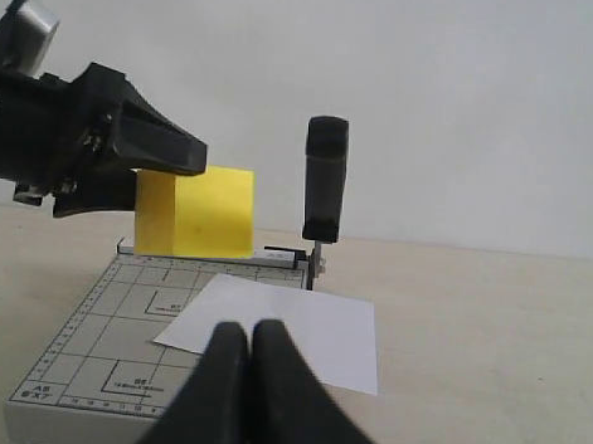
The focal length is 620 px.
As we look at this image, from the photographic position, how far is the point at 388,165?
674 mm

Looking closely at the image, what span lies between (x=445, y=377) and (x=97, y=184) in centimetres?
30.2

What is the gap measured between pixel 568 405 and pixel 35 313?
0.433m

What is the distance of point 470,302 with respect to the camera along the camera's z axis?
598 millimetres

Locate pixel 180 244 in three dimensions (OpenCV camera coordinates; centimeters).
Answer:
(-6.6, 1.3, 35.1)

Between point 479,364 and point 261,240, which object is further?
point 261,240

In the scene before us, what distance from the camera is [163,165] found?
0.337m

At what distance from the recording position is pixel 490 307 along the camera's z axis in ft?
1.946

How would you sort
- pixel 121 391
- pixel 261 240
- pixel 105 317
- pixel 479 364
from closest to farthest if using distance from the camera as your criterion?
1. pixel 121 391
2. pixel 105 317
3. pixel 479 364
4. pixel 261 240

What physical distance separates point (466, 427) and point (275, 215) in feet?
1.108

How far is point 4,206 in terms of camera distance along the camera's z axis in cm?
74.3

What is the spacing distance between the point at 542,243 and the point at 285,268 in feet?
0.998

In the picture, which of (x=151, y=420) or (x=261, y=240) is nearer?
(x=151, y=420)

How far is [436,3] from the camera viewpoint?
0.601m

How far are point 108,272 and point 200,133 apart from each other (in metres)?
0.213

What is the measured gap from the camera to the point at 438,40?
0.615m

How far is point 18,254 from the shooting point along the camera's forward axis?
0.634 metres

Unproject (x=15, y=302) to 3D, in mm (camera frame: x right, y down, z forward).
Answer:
(-254, 73, 552)

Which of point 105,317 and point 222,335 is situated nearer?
point 222,335

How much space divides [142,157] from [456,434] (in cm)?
28.3

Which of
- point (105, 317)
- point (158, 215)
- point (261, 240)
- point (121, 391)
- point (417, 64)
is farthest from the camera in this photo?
point (261, 240)

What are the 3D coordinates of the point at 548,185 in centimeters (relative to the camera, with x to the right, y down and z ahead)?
(25.9, -3.8, 66.5)

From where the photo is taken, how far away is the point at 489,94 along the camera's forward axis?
632mm
